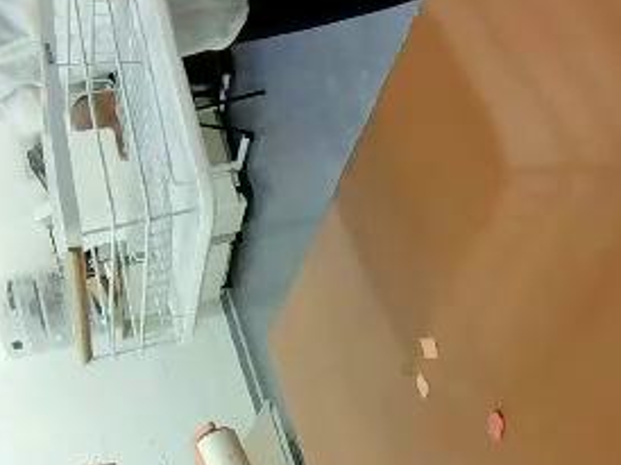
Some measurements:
> Compare the depth of point 230,271 and the floor near 293,146. Which is farther?
Point 230,271.
> How far are the floor near 293,146 and point 606,259 from each other?
135.6 inches.
> Please report the distance between the lens and point 508,239.
23.5 inches.
> Work out how far point 384,252 is from the camera's viewpoint.
34.2 inches.
> Compute the depth difference, point 402,447 minus point 606,259.
17.3 inches.
> what is distance of point 456,237 to the camera
27.1 inches.
> Distance of point 384,252 relative to point 230,271?
191.5 inches.
> What's the 3D distance point 606,413 to point 402,447?
17.5 inches.
